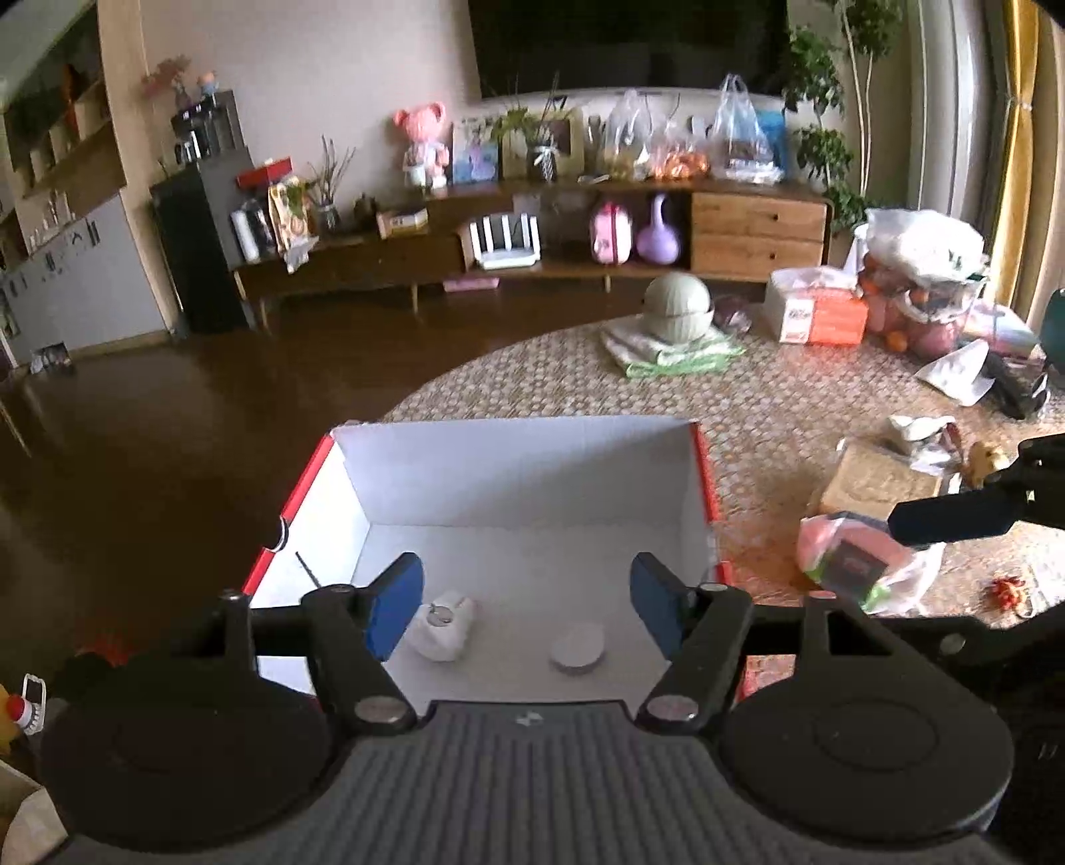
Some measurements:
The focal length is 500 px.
Which object lies further away from the lens, the patterned table located at [765, 413] or the round white disc located at [577, 651]?
The patterned table.
What's the distance to the red box located at [703, 480] from the camera position?
Around 28.9 cm.
Estimate the distance that separates the round white disc located at [577, 651] and the brown paper bag located at [872, 480].
Around 29.0 cm.
Who is nearer to the camera, the orange-white carton located at [819, 309] or the brown paper bag located at [872, 480]?
The brown paper bag.
If you stretched a string from the orange-white carton located at [819, 309] straight to the patterned table located at [765, 413], how long would it be?
Around 20.3 cm.
